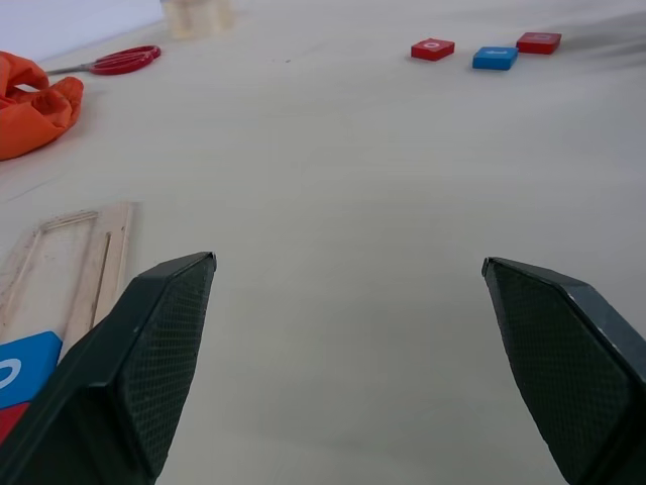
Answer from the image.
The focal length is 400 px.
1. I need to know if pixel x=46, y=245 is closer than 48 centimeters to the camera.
Yes.
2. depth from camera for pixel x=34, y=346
15.9 centimeters.
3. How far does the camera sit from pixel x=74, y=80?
37.1 centimeters.
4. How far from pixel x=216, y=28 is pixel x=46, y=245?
47.6 centimeters.
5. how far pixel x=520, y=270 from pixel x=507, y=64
28.8 centimeters.
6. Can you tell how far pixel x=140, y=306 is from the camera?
6.6 centimeters.
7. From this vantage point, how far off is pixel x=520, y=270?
8.5 centimeters.
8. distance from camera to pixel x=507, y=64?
30.9 centimeters.
